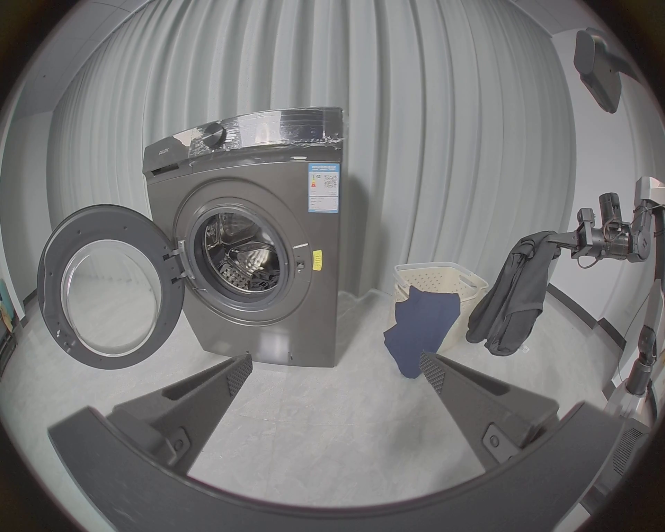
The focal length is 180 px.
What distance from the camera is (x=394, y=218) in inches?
37.88

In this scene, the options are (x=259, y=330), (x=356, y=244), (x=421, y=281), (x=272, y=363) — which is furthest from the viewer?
(x=356, y=244)

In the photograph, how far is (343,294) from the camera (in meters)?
1.161

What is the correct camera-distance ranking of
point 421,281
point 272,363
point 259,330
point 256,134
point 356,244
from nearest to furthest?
point 256,134
point 259,330
point 272,363
point 421,281
point 356,244

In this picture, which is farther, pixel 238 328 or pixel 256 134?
pixel 238 328

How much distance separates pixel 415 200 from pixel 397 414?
38.09 inches

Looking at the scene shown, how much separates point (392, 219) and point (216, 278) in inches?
35.43

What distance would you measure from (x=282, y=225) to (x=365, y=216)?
22.90 inches

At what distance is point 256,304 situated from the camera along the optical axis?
52.6cm

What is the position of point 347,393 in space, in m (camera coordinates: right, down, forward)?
(0.054, 0.465, 0.571)

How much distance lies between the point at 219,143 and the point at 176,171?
0.162 m

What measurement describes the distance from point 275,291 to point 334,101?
0.880 m

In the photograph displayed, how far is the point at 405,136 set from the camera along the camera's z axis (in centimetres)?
76.2

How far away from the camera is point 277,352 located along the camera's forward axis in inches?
24.29

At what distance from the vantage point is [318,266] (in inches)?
18.09

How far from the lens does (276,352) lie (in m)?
0.615

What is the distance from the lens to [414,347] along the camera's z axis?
550 millimetres

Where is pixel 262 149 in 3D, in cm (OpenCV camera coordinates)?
(-15.3, -25.5, 33.6)

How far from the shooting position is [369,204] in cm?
86.8

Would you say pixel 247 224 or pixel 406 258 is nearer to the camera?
pixel 247 224

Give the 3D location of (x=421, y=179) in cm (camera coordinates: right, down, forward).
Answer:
(50.1, -48.4, 88.9)

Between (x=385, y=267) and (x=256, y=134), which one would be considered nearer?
(x=256, y=134)

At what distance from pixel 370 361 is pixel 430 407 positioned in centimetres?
30.4
